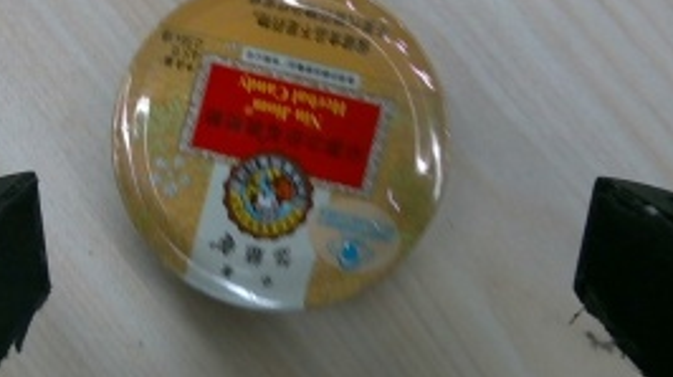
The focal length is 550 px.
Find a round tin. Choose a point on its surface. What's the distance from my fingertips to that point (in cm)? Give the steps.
Where the fingertips would meet: pixel (303, 191), depth ~ 11.2 cm
Round tin: pixel (282, 120), depth ~ 11.7 cm
Ahead = object depth - fingertip depth = 11.7 - 11.2 = 0.5 cm
Right of the fingertips ~ -0.4 cm
Down from the fingertips ~ -1.5 cm
Distance = sqrt(ahead**2 + right**2 + down**2) = sqrt(0.5**2 + (-0.4)**2 + (-1.5)**2) = 1.6 cm
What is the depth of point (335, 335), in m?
0.136
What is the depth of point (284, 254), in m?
0.115
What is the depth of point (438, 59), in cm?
13.8
